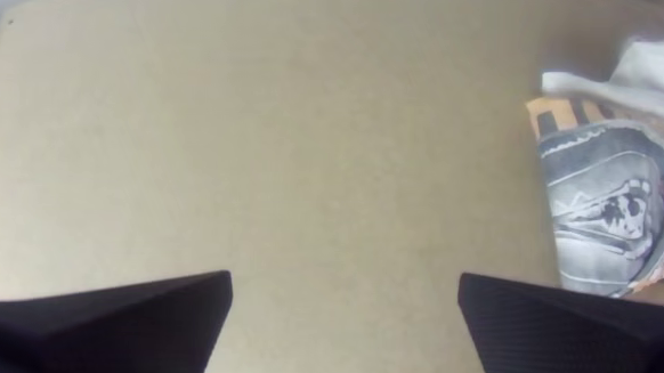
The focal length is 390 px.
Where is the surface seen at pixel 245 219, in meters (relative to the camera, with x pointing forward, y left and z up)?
(0.266, 0.059, -0.023)

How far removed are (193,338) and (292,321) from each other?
17.1 cm

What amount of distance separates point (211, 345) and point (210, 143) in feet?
0.682

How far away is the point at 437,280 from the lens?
263 millimetres

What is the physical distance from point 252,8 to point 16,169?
25.8cm

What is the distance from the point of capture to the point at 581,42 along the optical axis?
354 mm

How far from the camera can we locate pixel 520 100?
1.041ft

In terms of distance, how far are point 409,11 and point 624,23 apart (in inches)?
12.74

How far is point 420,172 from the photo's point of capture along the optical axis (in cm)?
28.7

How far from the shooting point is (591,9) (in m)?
0.379

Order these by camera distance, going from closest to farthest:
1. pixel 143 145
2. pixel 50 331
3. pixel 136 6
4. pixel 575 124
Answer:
1. pixel 50 331
2. pixel 575 124
3. pixel 143 145
4. pixel 136 6

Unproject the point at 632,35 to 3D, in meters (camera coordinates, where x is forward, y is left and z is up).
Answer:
(0.376, -0.393, 0.198)

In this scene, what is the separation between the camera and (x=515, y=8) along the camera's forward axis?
35.7 cm

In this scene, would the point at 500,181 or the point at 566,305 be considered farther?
the point at 500,181

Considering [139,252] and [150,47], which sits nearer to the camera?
[139,252]

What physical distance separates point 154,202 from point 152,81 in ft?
0.343

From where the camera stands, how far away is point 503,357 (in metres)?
0.081

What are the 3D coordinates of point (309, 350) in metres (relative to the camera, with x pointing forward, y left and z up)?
(0.242, 0.015, -0.107)

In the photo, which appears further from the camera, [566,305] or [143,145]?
[143,145]

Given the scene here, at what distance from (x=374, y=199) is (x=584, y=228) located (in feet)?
0.509

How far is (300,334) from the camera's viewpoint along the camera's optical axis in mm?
245

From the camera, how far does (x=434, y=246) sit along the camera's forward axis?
27.0 centimetres

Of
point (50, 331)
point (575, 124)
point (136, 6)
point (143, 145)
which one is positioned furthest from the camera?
point (136, 6)
